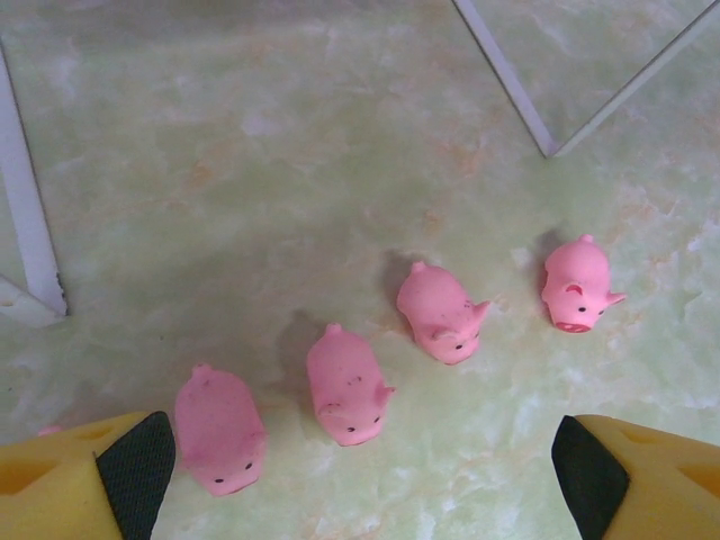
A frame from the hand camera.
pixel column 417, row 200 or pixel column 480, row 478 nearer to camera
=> pixel column 480, row 478
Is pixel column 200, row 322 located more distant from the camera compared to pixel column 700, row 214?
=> no
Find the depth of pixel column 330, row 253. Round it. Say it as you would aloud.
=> nine inches
